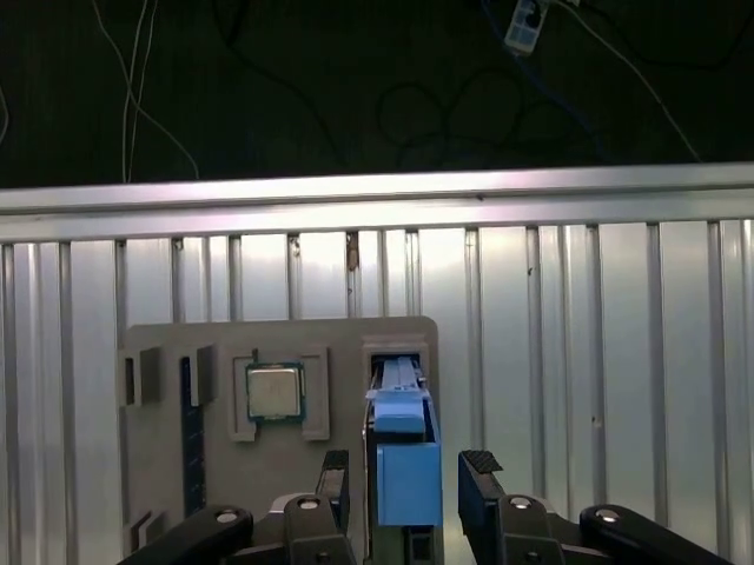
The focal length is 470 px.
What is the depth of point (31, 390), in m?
0.319
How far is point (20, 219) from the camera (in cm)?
32.1
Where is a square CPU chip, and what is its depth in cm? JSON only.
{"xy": [273, 383], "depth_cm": 29.3}
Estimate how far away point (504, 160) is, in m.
1.124
